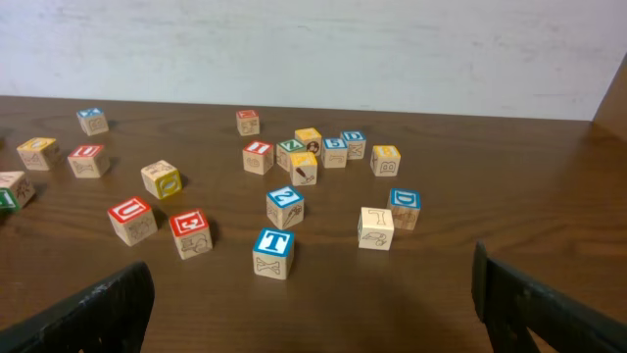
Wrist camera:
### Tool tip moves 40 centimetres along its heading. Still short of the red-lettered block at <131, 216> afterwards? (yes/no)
no

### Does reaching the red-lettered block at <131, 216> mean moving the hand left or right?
left

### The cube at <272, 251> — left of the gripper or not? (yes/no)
yes

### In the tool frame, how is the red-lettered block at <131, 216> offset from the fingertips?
169 millimetres to the left, then 87 millimetres down, then 181 millimetres forward

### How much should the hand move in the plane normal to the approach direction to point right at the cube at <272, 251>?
33 millimetres to the left, then 99 millimetres down

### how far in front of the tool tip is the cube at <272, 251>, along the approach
146 millimetres

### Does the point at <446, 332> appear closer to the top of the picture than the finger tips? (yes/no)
no

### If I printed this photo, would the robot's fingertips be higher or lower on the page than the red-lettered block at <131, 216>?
lower

